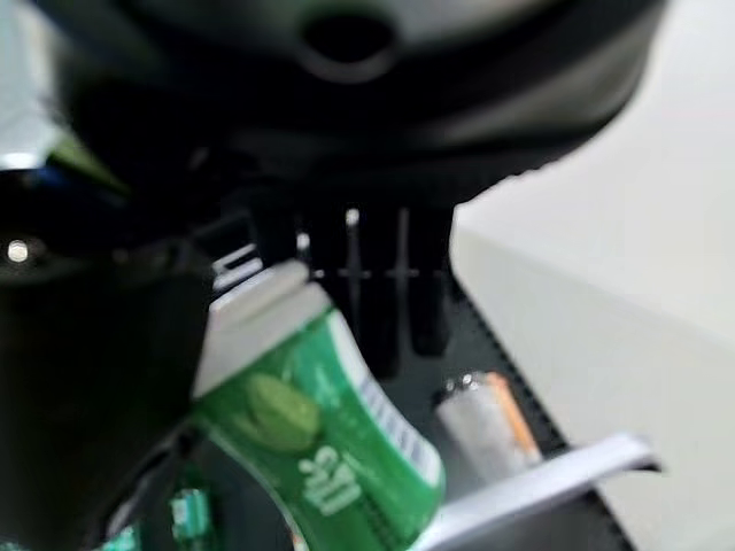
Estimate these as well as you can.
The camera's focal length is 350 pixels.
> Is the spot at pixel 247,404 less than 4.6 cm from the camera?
no
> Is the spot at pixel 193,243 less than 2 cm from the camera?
no
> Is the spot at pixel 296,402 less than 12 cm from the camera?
yes
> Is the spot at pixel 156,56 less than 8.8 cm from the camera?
yes
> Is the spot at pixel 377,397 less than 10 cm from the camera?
yes
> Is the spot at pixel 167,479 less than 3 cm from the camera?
no
